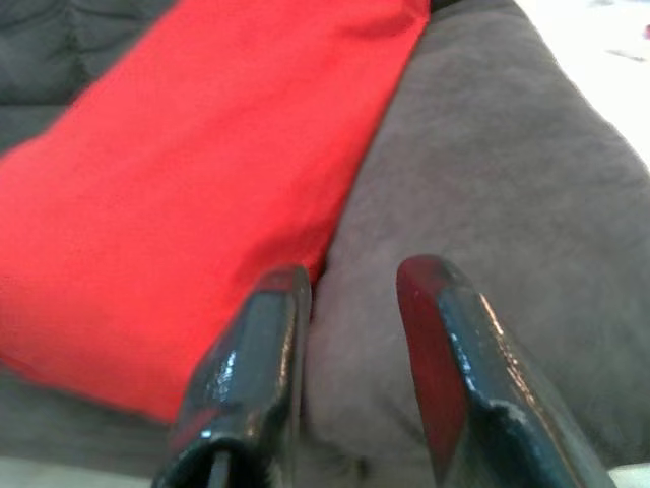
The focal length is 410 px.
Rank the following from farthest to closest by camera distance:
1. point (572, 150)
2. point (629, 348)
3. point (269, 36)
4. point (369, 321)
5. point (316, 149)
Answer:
point (269, 36) > point (316, 149) > point (572, 150) > point (369, 321) > point (629, 348)

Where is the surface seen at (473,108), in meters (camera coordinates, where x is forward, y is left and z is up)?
(0.378, -0.138, 0.118)

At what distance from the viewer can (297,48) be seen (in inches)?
18.05

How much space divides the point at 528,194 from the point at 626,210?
5.9 cm

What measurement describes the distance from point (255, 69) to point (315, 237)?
8.08 inches

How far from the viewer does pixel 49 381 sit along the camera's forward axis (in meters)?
0.30

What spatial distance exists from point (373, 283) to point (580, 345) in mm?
126

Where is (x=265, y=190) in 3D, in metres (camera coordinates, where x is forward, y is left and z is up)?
(0.334, 0.047, 0.037)

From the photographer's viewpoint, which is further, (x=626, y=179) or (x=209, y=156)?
(x=209, y=156)

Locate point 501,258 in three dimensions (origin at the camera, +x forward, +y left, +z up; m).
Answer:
(0.257, -0.111, -0.014)

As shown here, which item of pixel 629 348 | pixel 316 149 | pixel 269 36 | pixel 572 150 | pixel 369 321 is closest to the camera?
pixel 629 348

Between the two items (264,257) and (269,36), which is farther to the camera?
(269,36)

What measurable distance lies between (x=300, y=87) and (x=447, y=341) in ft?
1.28

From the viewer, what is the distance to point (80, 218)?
1.028 ft

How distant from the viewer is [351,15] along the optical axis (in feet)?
1.67

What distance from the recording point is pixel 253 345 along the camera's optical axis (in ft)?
0.21

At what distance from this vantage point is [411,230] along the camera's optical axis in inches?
11.72

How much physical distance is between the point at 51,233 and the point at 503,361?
336mm

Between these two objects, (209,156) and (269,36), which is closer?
(209,156)

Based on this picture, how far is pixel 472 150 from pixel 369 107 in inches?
5.05

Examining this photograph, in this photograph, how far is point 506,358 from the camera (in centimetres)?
6.1

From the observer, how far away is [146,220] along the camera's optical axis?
0.31 meters

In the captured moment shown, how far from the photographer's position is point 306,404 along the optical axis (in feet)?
0.97
